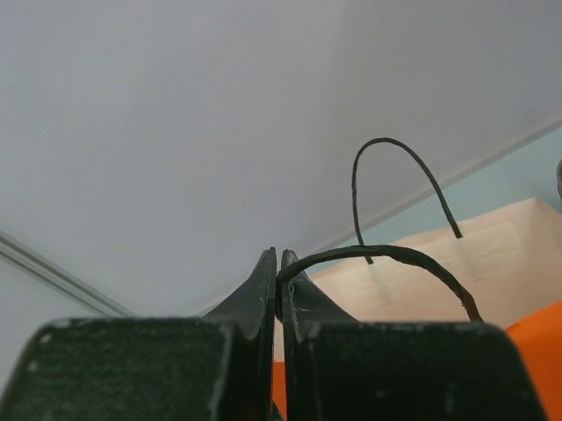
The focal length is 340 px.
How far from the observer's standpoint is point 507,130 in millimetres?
614

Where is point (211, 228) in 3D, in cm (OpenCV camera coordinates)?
(-14.5, 3.0, 68.4)

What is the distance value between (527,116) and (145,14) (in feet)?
2.111

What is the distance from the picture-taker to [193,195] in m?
0.635

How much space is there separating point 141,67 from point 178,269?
1.361 feet

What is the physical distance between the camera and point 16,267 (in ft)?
2.174

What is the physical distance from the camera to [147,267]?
28.71 inches

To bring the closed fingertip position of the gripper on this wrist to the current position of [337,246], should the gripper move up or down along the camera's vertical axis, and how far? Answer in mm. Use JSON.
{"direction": "down", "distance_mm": 51}

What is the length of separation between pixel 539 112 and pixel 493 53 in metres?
0.157

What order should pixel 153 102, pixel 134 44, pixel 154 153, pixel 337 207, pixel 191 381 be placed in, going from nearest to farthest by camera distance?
pixel 191 381
pixel 134 44
pixel 153 102
pixel 154 153
pixel 337 207

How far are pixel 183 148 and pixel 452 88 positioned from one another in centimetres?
45.9

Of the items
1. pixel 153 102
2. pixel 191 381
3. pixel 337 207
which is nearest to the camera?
pixel 191 381

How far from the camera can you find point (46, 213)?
630 mm

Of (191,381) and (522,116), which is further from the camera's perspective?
(522,116)

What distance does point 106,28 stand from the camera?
467 mm

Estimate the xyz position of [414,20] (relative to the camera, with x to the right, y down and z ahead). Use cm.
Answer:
(19.1, -28.1, 49.6)

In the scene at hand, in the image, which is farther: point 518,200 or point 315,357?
point 518,200

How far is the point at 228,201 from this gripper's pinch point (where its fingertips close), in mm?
513

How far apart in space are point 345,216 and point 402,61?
0.299 metres

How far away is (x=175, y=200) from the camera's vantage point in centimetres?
63.8

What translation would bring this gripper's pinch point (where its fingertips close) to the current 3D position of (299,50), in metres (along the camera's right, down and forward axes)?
(0.024, -0.259, 0.356)

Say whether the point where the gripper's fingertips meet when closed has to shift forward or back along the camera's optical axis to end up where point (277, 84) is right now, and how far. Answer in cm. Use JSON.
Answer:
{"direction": "forward", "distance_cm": 38.2}

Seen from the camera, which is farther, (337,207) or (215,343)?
(337,207)

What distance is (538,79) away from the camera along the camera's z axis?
1.852 ft

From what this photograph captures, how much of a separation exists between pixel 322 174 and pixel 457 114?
253 millimetres

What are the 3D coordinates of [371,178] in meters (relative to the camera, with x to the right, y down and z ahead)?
(0.164, -0.066, 0.648)

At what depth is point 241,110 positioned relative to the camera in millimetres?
550
